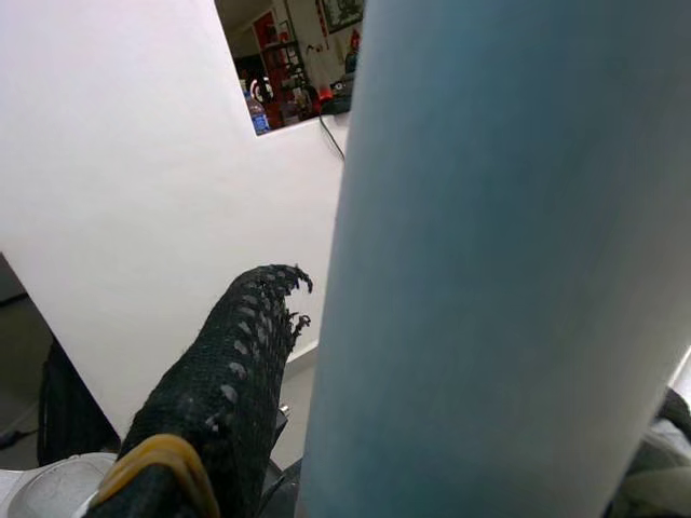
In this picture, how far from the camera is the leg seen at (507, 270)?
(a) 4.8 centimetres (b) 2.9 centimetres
a
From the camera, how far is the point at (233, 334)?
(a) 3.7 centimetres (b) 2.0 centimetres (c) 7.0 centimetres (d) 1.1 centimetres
c
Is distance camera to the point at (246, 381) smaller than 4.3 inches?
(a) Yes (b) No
a
